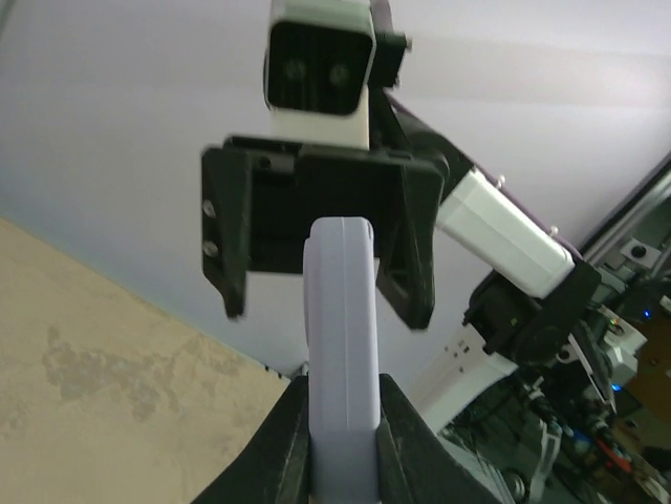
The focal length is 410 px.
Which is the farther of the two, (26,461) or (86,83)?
(86,83)

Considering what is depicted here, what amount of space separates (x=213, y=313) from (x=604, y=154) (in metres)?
0.788

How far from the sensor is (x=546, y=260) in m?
0.383

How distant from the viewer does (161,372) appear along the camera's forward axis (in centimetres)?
58.4

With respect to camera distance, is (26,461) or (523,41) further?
(523,41)

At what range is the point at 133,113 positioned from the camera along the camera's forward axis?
658 millimetres

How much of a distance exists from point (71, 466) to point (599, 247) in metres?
0.870

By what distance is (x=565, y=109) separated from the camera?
0.699 metres

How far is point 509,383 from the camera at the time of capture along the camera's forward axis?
1.733 metres

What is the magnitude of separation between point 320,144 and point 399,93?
0.518 m

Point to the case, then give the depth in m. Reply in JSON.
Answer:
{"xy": [342, 294], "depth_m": 0.076}

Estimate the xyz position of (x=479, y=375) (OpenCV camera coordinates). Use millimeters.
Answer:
(156, 133, 446)

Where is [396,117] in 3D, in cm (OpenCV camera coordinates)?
(4.3, -9.9, 29.6)

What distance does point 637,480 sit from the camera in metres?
3.438

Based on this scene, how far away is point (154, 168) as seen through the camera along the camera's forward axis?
0.691 meters

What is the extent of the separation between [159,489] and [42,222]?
0.516m

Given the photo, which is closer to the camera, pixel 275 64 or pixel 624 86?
pixel 275 64

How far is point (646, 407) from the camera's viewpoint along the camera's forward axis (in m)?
4.023
